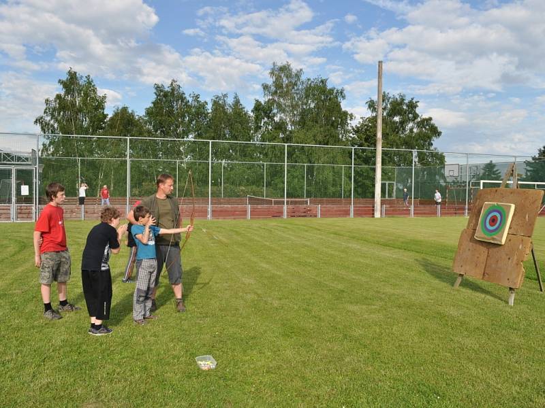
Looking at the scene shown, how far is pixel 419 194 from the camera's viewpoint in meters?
33.4

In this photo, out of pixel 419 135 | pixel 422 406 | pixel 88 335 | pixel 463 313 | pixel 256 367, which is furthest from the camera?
pixel 419 135

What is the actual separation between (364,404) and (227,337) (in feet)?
6.87

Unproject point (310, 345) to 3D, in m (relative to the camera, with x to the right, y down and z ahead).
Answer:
(0.43, 1.62, 5.09)

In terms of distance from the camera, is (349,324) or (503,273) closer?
(349,324)

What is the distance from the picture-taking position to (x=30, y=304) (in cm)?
675

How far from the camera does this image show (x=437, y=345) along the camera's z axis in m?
5.11

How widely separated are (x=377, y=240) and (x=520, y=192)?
294 inches

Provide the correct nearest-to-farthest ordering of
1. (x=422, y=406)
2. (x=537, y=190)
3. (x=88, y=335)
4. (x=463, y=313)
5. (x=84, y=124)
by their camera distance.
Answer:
(x=422, y=406), (x=88, y=335), (x=463, y=313), (x=537, y=190), (x=84, y=124)

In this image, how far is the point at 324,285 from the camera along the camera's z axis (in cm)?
835

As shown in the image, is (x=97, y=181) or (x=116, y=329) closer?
(x=116, y=329)

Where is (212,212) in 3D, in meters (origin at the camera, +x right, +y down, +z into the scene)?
(-3.33, 0.47, 24.56)

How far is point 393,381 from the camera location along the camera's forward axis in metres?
4.16

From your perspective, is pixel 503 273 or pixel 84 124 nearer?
pixel 503 273

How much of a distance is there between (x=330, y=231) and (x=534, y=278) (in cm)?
930

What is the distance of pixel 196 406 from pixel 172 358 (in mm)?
1098

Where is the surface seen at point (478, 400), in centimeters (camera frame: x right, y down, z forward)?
(178, 169, 383)

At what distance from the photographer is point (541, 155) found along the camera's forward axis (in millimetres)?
71812

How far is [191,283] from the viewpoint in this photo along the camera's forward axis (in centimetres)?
839

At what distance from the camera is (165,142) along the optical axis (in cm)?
2969

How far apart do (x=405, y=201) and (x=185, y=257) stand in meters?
25.7

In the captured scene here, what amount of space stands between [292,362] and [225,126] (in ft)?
183

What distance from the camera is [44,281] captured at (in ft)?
19.6
